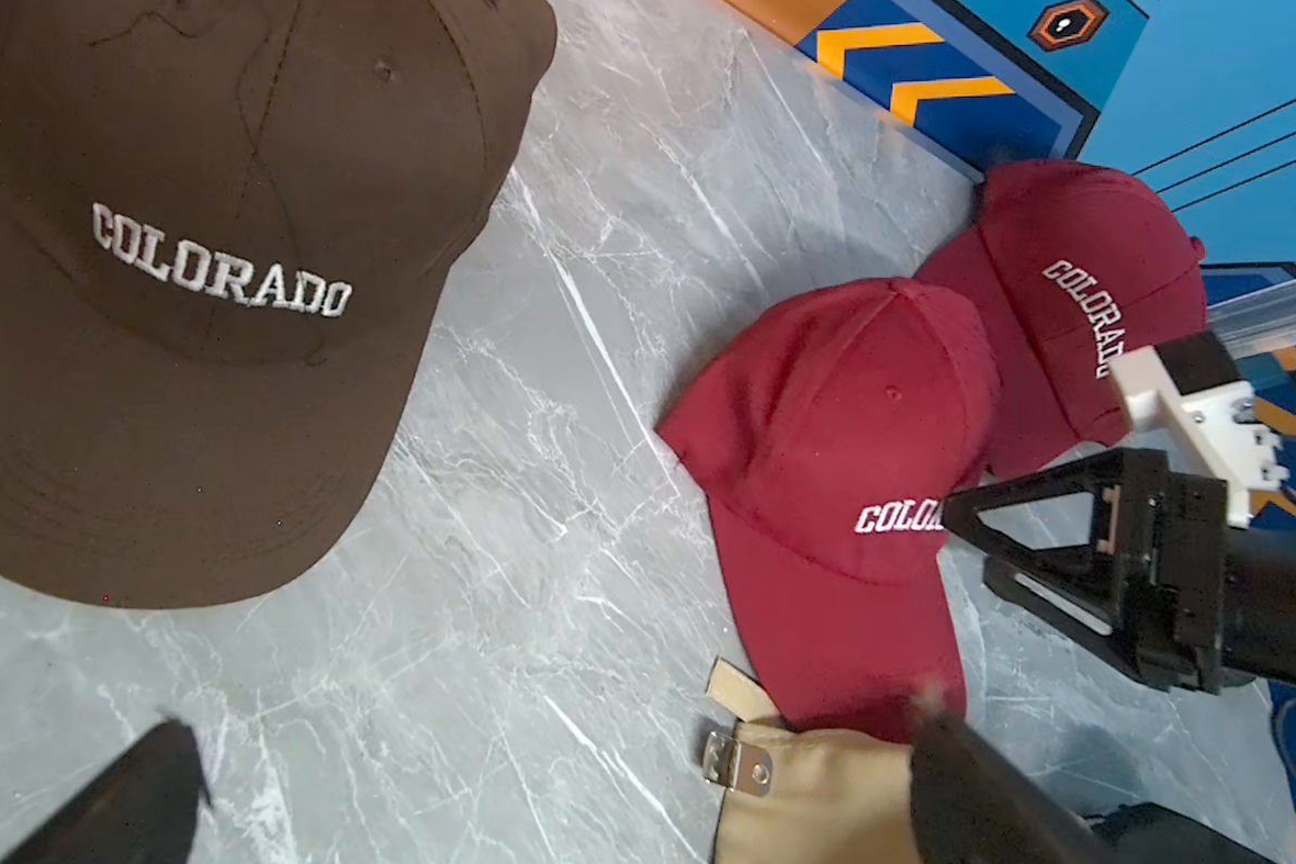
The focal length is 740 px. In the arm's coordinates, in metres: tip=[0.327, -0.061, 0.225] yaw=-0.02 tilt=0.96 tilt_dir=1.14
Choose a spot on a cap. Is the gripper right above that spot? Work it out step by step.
Cap: pixel (245, 58)
Going straight down, the gripper lands at: (273, 692)
Offset right in the picture ≈ -0.049 m
Offset up in the picture ≈ 0.149 m
Picture right, in the arm's axes = (cos(yaw), sin(yaw)) = (cos(-0.02), sin(-0.02)) = (1.000, -0.020)
Picture up, in the arm's axes = (-sin(yaw), cos(yaw)) = (0.020, 1.000)
Move = offset right × picture right + offset up × picture up = -0.049 × (1.000, -0.020) + 0.149 × (0.020, 1.000) = (-0.046, 0.150) m
New position = tip + move = (0.327, -0.061) + (-0.046, 0.150) = (0.281, 0.089) m
Distance to move = √((-0.046)² + 0.150²) = 0.157 m
Lined up (within 0.02 m)? 0.157 ≥ 0.02, so no
